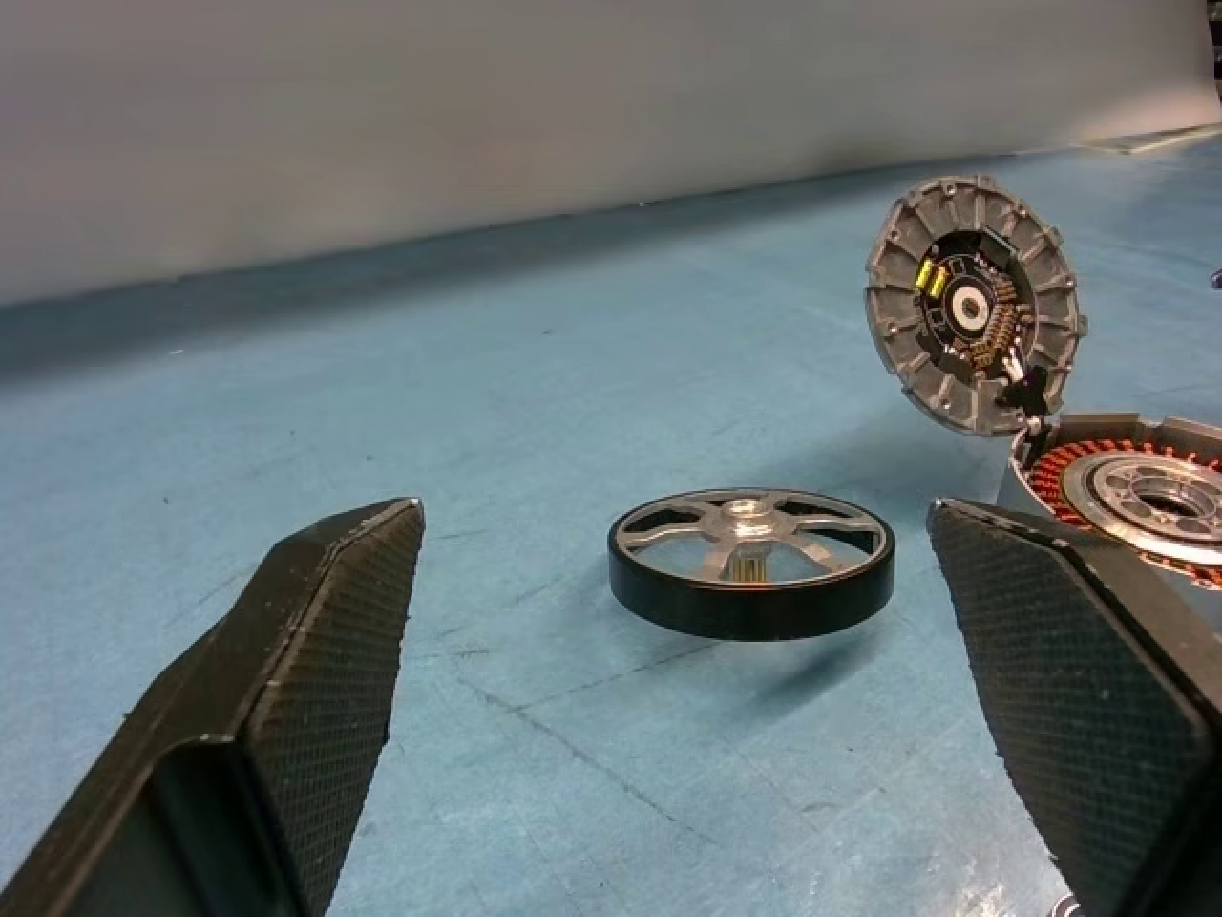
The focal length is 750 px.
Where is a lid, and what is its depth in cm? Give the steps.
Position in the image: (974, 285)
Opposite edges: (931, 180), (1014, 430)
Apparent size = sqrt((1014 - 931)^2 + (430 - 180)^2) = 263 px
Physical size ≈ 9.0 cm
Depth = focal length * physical size / apparent size = 750 * 9.0 / 263 = 25.7 cm
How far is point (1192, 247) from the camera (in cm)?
50.5
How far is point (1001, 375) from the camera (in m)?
0.26
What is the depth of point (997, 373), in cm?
25.9
